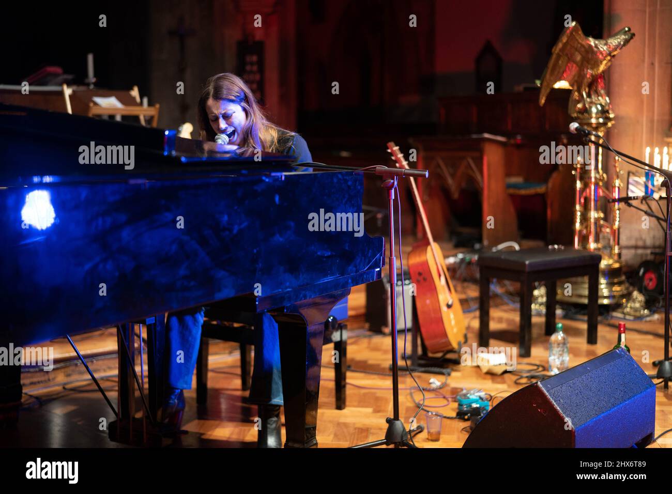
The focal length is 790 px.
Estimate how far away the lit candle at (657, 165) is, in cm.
478.7
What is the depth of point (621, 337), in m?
3.777
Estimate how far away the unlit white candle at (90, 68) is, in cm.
659.2
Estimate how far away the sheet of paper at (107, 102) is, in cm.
621.5
